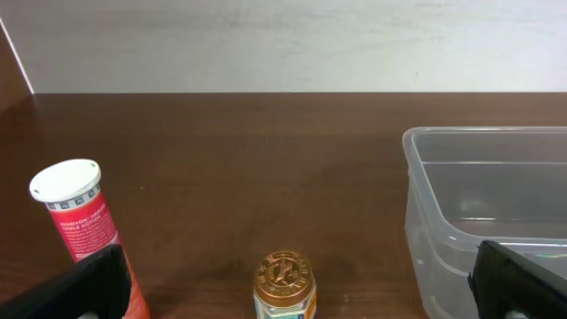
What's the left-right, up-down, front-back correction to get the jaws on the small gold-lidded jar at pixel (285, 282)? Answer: That's 1.2 centimetres to the left, 12.0 centimetres down and 10.0 centimetres forward.
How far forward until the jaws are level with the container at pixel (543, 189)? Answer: 19.1 centimetres more.
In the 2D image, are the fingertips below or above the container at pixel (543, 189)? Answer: The fingertips appear below the container at pixel (543, 189) in the 2D image.
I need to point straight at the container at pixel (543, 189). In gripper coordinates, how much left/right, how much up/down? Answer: The sideways and vertical offset from the gripper's axis to the container at pixel (543, 189) is 21.2 centimetres to the right and 10.9 centimetres down.
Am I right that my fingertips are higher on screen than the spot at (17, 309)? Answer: Yes.
